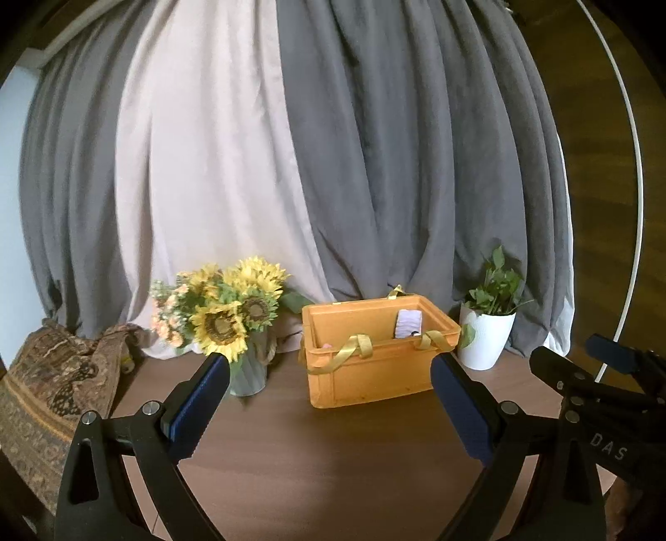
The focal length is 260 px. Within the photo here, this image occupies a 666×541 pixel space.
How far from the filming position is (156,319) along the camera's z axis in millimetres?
348

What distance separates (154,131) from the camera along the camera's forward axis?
400 mm

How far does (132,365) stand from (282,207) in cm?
57.7

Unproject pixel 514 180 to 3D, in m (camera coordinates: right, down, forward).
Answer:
(0.419, -0.232, 0.436)

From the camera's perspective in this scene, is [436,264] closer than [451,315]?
Yes

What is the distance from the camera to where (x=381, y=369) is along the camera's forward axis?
0.436 metres

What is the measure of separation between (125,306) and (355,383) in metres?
0.670

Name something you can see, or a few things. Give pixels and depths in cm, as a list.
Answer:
- green plant [487,333]: 46.3 cm
- orange plastic crate [366,375]: 43.6 cm

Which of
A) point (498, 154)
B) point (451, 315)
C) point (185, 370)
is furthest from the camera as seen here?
point (451, 315)

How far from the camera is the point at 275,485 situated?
11.17 inches

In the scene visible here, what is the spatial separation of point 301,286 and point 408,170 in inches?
14.32

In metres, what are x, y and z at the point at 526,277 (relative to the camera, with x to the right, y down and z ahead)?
(0.505, -0.013, 0.519)

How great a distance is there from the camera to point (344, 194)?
1.641 ft

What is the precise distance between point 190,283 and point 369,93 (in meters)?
0.502

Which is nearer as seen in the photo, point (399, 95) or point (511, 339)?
point (399, 95)

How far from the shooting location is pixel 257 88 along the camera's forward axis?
39.2 centimetres

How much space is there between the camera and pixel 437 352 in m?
0.444

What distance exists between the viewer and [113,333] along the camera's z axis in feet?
1.568
